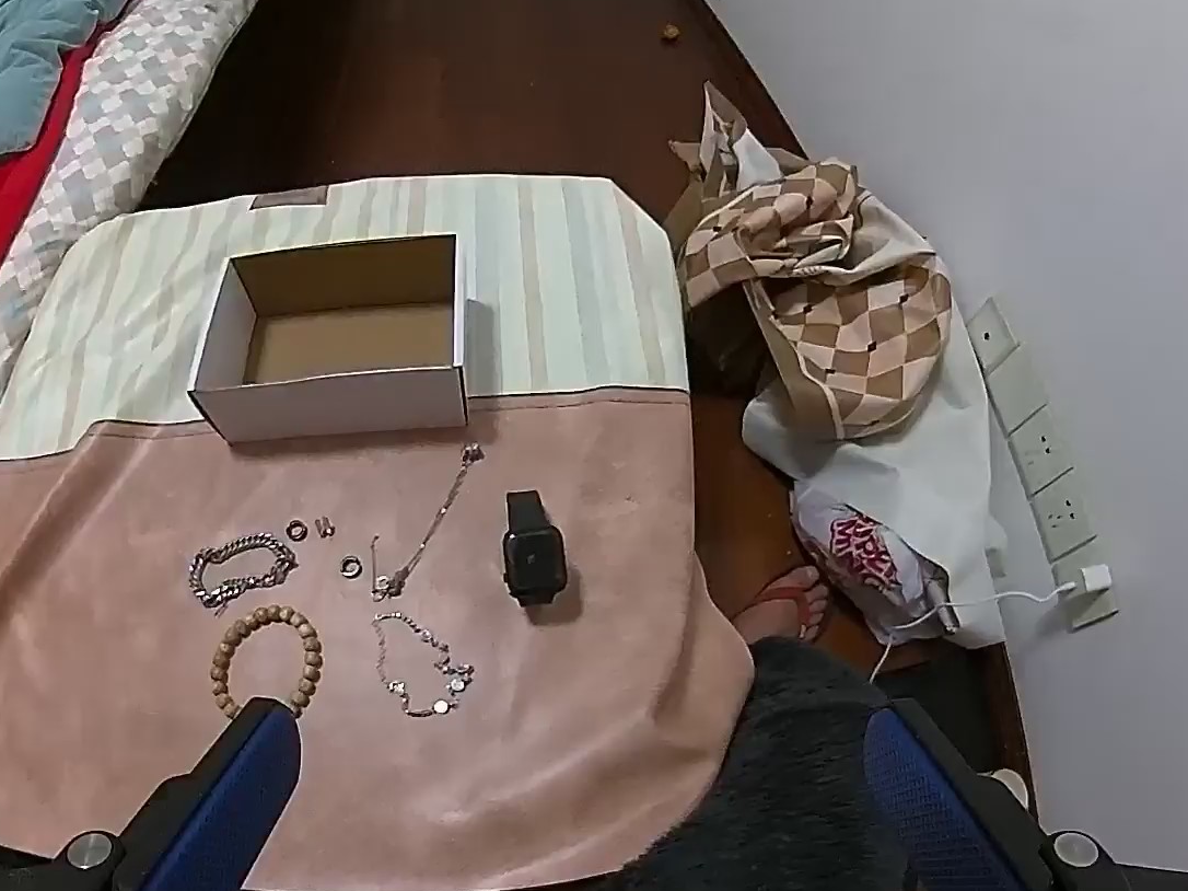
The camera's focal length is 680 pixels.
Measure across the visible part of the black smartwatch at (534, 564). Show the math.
Actual span ≈ 7.0 cm
Endpoints: (529, 490), (538, 605)
Span in the image = √((538 - 529)² + (605 - 490)²) = 115 px
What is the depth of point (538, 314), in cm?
50.1
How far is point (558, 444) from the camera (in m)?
0.46
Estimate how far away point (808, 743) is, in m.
0.34
